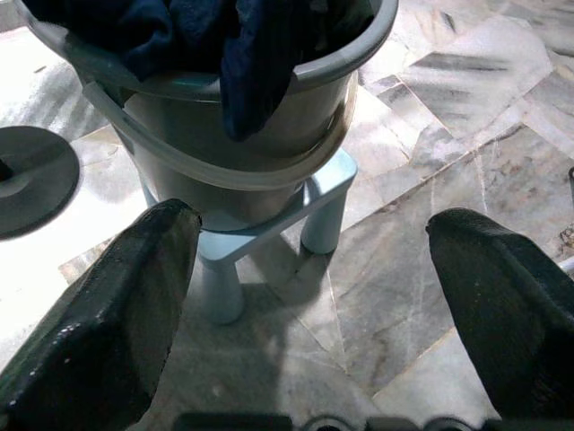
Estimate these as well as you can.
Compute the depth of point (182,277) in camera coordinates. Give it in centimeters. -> 8.9 centimeters
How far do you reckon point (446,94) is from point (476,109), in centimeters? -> 9.8 centimeters
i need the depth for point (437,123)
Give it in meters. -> 1.025 meters
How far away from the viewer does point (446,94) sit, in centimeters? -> 108.5 centimeters
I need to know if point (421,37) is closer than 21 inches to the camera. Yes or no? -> no
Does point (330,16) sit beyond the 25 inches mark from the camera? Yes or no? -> no
